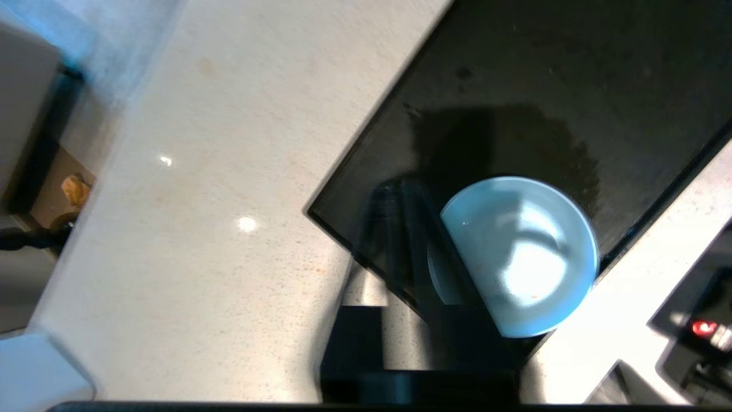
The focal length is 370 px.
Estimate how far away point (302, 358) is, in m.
0.40
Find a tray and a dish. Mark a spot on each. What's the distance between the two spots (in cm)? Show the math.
Tray: at (514, 69), depth ≈ 33.9 cm
Dish: at (526, 251), depth ≈ 31.9 cm
Difference across the image ≈ 16.4 cm
Depth difference = 33.9 - 31.9 = 2.0 cm
Total distance = √(difference across the image² + depth difference²) = √(16.4² + 2.0²) = 16.5 cm
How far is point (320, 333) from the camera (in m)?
0.39
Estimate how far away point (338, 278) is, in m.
0.39
